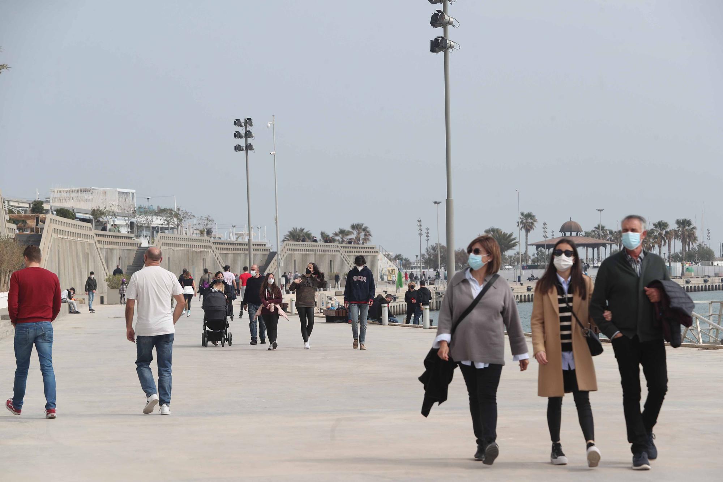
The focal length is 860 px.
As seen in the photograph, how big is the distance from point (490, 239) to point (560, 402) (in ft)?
4.45

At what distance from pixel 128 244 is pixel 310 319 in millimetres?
57609

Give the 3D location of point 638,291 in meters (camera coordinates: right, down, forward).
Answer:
(2.02, 0.37, 6.27)

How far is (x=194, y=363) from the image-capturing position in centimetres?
1449

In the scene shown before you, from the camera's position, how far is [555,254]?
6504 mm

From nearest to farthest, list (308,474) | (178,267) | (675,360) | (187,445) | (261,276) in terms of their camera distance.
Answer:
(308,474) < (187,445) < (675,360) < (261,276) < (178,267)

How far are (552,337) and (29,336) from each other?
214 inches

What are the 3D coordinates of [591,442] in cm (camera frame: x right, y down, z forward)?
(166, 145, 617)

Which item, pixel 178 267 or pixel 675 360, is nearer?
pixel 675 360

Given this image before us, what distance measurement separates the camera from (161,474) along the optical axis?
6.04 m

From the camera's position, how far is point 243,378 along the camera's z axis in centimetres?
1220

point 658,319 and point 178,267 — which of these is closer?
point 658,319

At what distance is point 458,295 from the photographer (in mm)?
6578

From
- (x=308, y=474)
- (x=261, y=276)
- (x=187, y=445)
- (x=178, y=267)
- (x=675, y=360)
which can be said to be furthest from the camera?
(x=178, y=267)

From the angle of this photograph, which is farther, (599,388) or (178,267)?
(178,267)

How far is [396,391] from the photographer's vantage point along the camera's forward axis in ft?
34.9

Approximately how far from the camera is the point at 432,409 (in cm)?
912

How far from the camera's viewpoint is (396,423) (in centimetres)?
822

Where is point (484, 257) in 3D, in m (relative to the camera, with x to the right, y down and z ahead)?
(0.94, 0.13, 6.59)

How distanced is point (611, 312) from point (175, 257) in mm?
73722

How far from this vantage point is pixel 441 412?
888 cm

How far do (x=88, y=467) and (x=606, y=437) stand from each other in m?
4.24

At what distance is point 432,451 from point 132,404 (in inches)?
171
